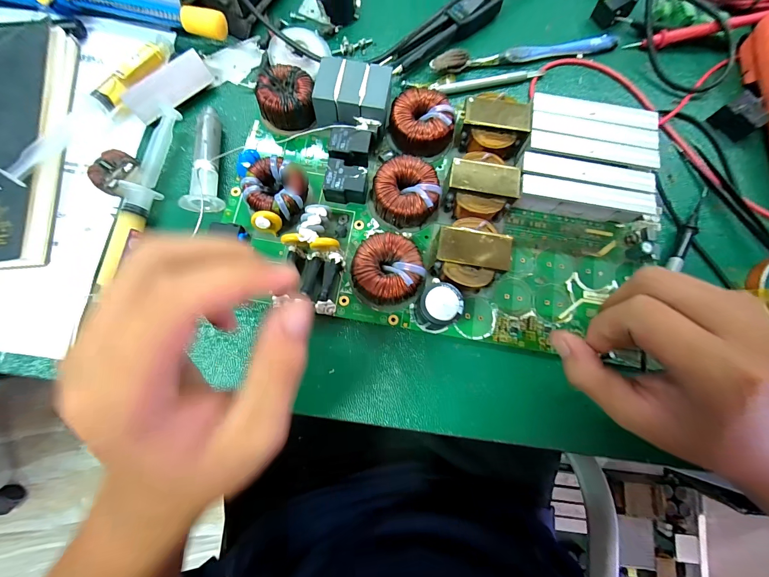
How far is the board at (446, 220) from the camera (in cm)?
25.4
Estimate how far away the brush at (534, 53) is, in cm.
30.4
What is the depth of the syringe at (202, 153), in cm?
26.8
